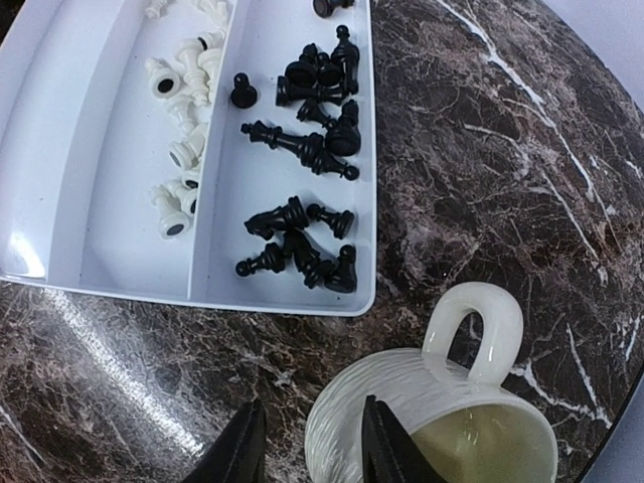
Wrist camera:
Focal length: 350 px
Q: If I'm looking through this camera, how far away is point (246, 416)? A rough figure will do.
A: 83 mm
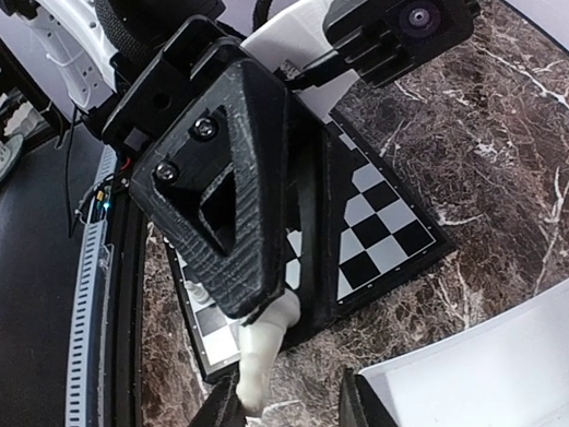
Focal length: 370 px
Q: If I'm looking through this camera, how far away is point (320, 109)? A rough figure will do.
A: 165 mm
